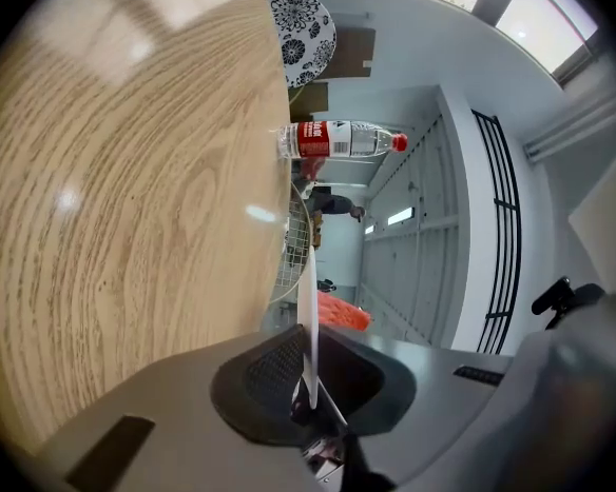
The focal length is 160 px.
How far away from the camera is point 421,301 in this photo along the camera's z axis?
7.010 feet

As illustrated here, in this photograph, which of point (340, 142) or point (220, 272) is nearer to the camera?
point (220, 272)

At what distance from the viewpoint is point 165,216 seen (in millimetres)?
70

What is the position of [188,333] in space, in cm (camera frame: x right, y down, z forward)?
(-8.0, 5.8, 8.4)

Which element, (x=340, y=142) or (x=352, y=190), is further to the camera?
(x=352, y=190)

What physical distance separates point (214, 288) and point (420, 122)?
352.8cm

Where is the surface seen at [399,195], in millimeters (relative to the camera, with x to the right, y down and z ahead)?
(2096, -1170, 3284)

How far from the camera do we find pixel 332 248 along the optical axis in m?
4.490

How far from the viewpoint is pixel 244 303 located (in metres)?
0.160

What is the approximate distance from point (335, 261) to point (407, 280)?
2.147 metres

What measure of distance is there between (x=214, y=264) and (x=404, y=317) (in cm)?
331.1

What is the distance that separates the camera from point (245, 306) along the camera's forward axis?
0.528 ft

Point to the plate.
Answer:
(310, 294)

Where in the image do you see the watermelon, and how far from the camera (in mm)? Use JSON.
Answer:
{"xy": [341, 313], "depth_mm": 132}

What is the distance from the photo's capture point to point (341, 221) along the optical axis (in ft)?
14.569

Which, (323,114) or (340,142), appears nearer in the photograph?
(340,142)

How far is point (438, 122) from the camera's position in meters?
1.712

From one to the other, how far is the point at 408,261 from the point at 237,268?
10.630 ft

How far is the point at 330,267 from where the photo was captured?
454.1 centimetres
